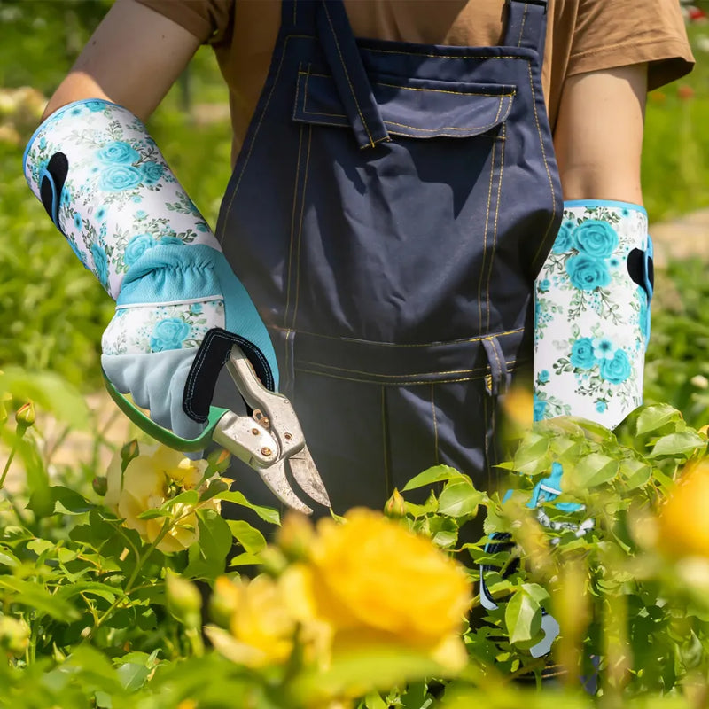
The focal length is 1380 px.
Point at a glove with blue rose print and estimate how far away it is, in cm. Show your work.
Position in the image: (146, 262)
Edges: (66, 105), (207, 411)
Span in pixels = sqrt((207 - 66)**2 + (411 - 105)**2) = 337 px
True span ~ 29.2 cm
Distance from the camera = focal length * true span / span in pixels = 1380 * 29.2 / 337 = 119.6 cm
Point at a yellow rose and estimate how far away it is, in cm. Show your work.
Position in the image: (388, 588)
Edges: (314, 540), (464, 650)
Span in pixels = sqrt((464 - 314)**2 + (650 - 540)**2) = 186 px
True span ~ 9.6 cm
Distance from the camera = focal length * true span / span in pixels = 1380 * 9.6 / 186 = 71.2 cm
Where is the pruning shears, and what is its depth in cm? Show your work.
Position in the image: (249, 435)
Edges: (104, 377), (327, 494)
Span in pixels = sqrt((327 - 104)**2 + (494 - 377)**2) = 252 px
True span ~ 21.0 cm
Distance from the camera = focal length * true span / span in pixels = 1380 * 21.0 / 252 = 115.0 cm
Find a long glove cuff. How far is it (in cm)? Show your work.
Position in the image: (593, 314)
Edges: (580, 415), (607, 202)
Span in pixels = sqrt((607 - 580)**2 + (415 - 202)**2) = 215 px
True span ~ 21.2 cm
Distance from the camera = focal length * true span / span in pixels = 1380 * 21.2 / 215 = 136.1 cm
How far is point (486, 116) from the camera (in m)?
1.34
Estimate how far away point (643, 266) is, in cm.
137.6
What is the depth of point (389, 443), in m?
1.40
